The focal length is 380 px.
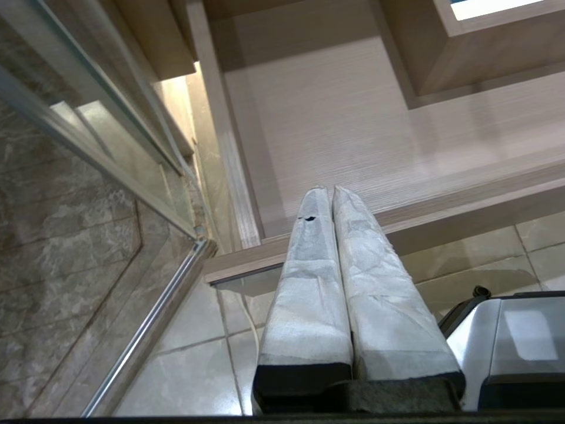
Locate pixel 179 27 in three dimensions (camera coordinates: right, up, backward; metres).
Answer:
(-0.133, 0.239, -0.510)

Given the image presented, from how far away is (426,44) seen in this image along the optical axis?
0.445 meters

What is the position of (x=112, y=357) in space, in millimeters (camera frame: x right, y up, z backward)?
(-279, -238, -637)

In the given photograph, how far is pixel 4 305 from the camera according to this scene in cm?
67.5

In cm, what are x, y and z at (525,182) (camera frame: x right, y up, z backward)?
(17.4, 2.1, -27.1)

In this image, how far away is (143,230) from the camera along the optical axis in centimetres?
70.8

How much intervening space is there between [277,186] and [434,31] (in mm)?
248

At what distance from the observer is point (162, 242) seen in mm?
699

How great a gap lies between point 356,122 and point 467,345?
11.92 inches

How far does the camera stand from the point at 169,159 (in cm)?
64.5

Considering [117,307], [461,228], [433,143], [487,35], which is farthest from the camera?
[117,307]

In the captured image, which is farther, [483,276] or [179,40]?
[483,276]

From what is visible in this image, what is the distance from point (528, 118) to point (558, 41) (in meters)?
0.093

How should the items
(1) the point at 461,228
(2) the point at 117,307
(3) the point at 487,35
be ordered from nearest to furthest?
1. (1) the point at 461,228
2. (3) the point at 487,35
3. (2) the point at 117,307

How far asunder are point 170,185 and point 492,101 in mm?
478

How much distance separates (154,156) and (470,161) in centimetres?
43.1

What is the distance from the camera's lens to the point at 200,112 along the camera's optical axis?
0.784 m

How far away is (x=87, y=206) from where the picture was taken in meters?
0.723

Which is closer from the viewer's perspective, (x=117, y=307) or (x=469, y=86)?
(x=469, y=86)

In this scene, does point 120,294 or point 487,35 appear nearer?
point 487,35

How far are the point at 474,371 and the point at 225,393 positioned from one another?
0.396 m

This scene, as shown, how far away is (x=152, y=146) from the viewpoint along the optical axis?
0.566 m

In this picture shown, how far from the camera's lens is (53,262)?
0.694 m
